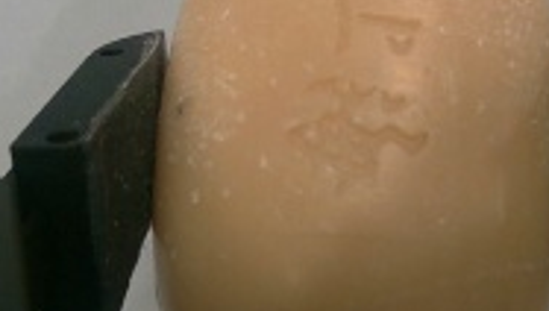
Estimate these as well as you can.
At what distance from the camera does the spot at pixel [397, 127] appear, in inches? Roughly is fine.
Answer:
about 3 inches
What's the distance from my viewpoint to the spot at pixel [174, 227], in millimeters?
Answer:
about 86 millimeters
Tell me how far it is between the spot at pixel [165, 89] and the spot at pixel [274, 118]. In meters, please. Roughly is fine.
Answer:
about 0.02 meters
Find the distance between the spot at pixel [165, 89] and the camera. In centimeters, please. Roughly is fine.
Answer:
about 9 centimeters
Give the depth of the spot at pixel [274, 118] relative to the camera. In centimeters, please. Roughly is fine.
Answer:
about 8 centimeters
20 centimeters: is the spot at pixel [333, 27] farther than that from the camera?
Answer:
no
